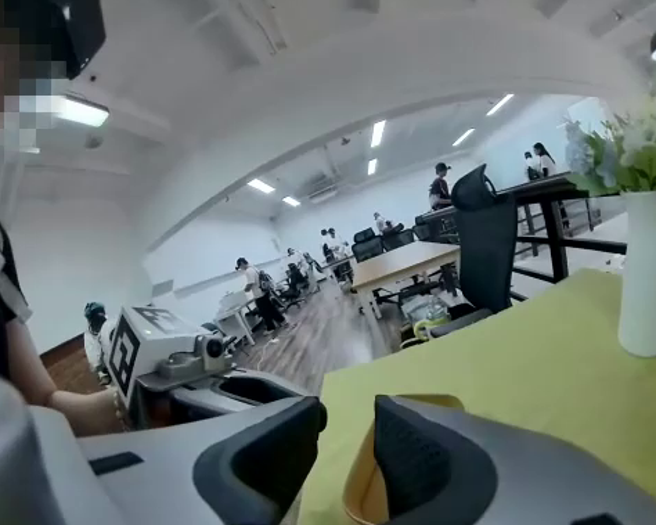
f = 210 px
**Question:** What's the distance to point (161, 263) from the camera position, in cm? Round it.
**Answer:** Roughly 295 cm.

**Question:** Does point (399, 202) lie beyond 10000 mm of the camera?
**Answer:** Nope.

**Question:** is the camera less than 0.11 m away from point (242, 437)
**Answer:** Yep.

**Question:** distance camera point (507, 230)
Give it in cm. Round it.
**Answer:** Roughly 65 cm.

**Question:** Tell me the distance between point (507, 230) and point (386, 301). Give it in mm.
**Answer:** Roughly 2136 mm.

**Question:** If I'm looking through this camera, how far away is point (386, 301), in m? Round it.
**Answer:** Roughly 2.68 m.

